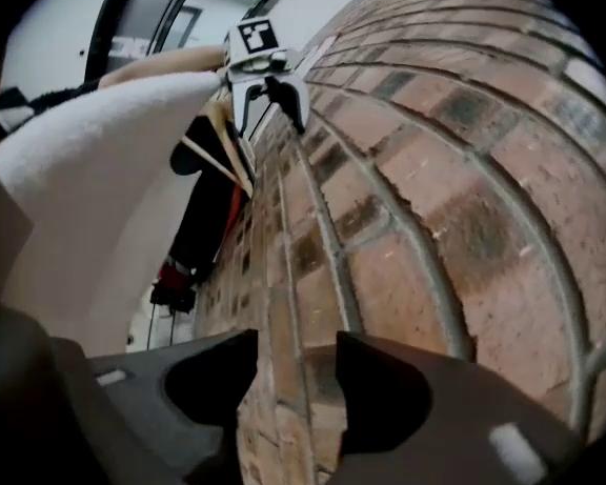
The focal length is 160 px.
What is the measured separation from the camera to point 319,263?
163 mm

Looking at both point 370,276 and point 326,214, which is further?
point 326,214

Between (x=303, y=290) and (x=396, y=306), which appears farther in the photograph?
(x=303, y=290)

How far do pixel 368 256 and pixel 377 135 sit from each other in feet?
0.42

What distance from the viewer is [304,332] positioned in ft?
0.49

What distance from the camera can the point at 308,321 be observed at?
0.487ft

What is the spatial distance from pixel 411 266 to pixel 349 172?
0.12 meters

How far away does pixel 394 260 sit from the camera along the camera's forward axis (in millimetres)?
103

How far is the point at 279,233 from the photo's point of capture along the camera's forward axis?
24.7cm

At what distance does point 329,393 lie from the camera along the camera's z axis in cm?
10.1

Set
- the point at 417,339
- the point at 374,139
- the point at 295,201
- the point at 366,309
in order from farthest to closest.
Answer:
1. the point at 295,201
2. the point at 374,139
3. the point at 366,309
4. the point at 417,339

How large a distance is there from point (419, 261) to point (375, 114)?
172 mm

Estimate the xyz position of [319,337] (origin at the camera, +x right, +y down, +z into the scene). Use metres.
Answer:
(0.016, 0.087, 0.133)

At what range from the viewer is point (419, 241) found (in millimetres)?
92

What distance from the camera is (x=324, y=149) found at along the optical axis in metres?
0.22

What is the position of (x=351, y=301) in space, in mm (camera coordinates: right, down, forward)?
(40, 47, 120)

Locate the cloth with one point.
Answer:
[95,175]

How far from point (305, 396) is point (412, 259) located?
15.8 centimetres
